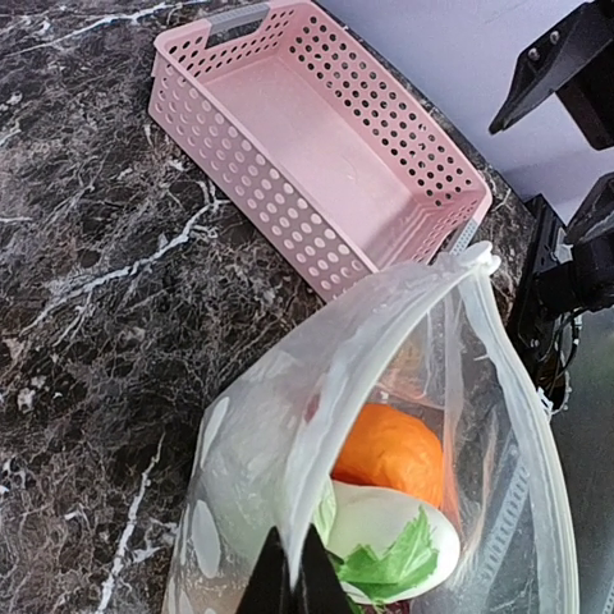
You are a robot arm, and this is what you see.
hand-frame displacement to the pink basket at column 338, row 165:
5.1 cm to the right, then 4.6 cm up, then 39.1 cm forward
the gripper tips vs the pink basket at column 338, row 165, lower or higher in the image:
lower
